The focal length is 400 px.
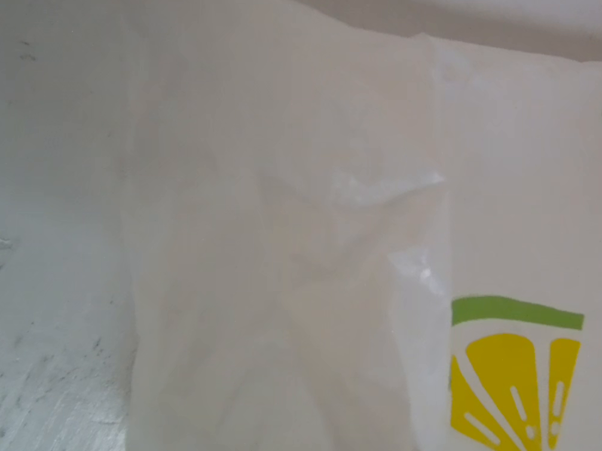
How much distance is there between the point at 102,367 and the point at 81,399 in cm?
1.2

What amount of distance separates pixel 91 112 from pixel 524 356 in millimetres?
162

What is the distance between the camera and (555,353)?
11.9 centimetres

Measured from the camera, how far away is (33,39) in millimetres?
147

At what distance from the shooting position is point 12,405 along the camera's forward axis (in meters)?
0.155

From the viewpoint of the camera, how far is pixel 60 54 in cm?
14.9

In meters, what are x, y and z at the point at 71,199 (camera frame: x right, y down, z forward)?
(-0.070, -0.007, 0.153)

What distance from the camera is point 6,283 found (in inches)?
5.94

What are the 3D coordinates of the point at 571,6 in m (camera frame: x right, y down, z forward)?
(0.154, -0.119, 0.209)

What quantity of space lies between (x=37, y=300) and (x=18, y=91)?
60 millimetres

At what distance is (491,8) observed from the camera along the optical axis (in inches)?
7.56

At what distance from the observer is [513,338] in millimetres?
124

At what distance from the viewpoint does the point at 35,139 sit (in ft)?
0.490

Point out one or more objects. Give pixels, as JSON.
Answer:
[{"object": "bag", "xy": [516, 220]}]
